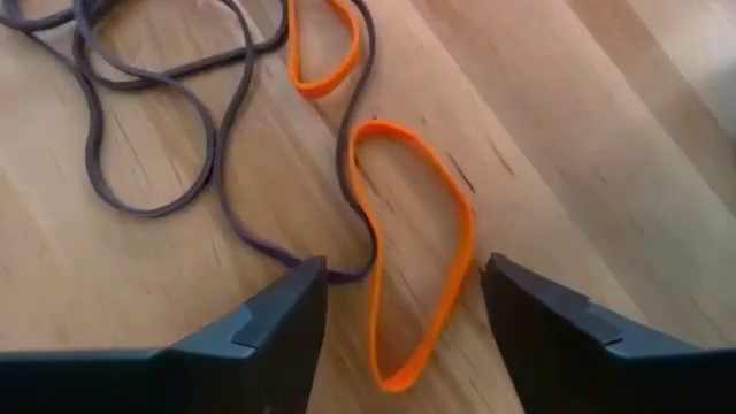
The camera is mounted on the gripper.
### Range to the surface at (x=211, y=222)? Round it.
4 inches

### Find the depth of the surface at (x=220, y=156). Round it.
4 inches

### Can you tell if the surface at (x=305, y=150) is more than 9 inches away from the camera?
No

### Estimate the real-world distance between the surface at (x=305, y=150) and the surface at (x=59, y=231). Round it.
3 inches

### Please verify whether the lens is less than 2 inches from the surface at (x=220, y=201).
No

